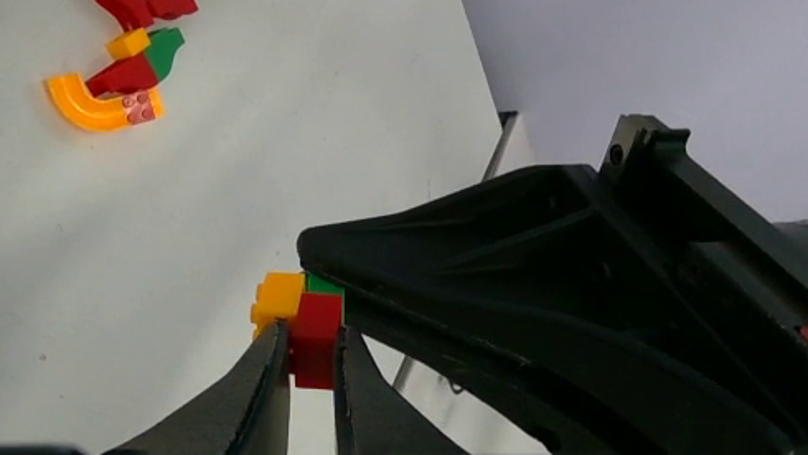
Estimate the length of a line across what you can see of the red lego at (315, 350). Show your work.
Real span ≈ 2.2 cm
Edges: (315, 294), (315, 388)
Span in pixels = 388 - 294 = 94 px
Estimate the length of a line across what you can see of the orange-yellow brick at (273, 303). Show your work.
Real span ≈ 1.0 cm
Edges: (256, 298), (295, 311)
Span in pixels = √((295 - 256)² + (311 - 298)²) = 41 px
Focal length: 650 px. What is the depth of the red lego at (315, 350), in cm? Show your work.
Distance from the camera = focal length · real span / span in pixels = 650 · 2.2 / 94 = 15.2 cm
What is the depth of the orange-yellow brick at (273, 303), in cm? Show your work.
Distance from the camera = focal length · real span / span in pixels = 650 · 1.0 / 41 = 15.9 cm
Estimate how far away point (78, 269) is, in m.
0.326
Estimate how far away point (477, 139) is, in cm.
75.9
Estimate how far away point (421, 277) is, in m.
0.167
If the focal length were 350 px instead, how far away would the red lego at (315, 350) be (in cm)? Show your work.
Distance from the camera = focal length · real span / span in pixels = 350 · 2.2 / 94 = 8.2 cm
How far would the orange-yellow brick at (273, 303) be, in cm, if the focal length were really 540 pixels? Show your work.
Distance from the camera = focal length · real span / span in pixels = 540 · 1.0 / 41 = 13.2 cm
